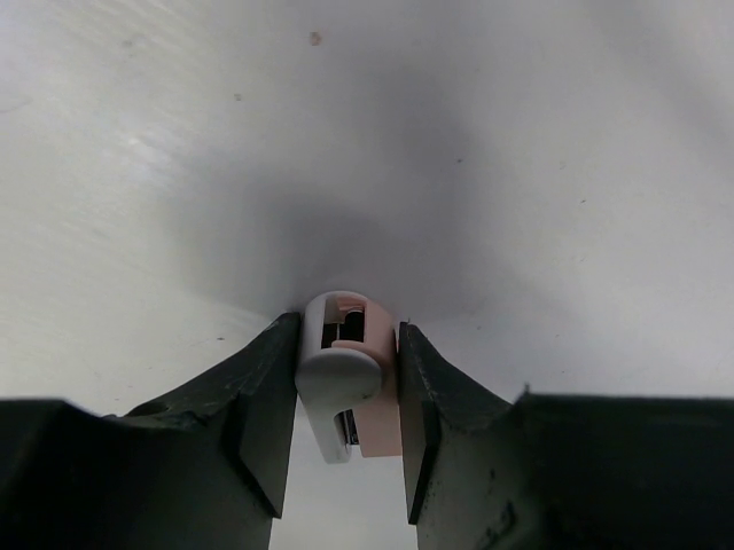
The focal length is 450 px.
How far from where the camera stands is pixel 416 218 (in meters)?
0.135

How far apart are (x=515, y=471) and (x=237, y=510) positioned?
0.056 meters

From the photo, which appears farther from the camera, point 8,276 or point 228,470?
point 8,276

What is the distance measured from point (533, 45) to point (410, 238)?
6.0 centimetres

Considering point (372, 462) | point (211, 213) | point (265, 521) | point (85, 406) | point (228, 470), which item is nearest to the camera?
point (228, 470)

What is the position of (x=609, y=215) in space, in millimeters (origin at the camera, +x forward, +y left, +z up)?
(144, -78, 20)

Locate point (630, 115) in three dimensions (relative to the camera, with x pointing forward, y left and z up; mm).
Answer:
(125, -74, 46)

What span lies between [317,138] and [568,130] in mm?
70

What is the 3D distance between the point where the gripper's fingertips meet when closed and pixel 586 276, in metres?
0.086

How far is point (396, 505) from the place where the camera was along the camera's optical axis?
23.3 cm

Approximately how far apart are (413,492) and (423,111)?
91mm

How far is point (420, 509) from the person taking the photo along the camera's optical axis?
8.5 centimetres

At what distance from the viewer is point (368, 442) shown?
0.155 m

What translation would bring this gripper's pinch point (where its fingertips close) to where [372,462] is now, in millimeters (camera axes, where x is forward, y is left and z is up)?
(57, -8, -68)

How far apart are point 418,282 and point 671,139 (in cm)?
8.6

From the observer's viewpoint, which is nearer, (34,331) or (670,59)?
(670,59)

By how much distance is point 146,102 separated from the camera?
10.6cm

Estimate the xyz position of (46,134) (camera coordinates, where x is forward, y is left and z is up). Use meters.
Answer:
(0.107, 0.077, 0.035)

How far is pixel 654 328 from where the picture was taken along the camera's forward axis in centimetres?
18.0

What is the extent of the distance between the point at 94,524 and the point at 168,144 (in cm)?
9.3

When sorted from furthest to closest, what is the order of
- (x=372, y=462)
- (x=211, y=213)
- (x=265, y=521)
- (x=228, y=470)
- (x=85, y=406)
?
(x=372, y=462)
(x=85, y=406)
(x=211, y=213)
(x=265, y=521)
(x=228, y=470)

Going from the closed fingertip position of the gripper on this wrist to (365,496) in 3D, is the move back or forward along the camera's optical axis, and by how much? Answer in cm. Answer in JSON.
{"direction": "forward", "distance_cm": 7.4}

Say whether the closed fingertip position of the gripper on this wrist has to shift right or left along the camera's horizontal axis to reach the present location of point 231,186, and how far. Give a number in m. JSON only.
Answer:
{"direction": "left", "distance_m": 0.030}

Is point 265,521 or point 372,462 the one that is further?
point 372,462

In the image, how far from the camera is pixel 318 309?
0.139 meters

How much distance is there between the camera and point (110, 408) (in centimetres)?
16.3

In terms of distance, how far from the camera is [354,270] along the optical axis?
0.142 metres
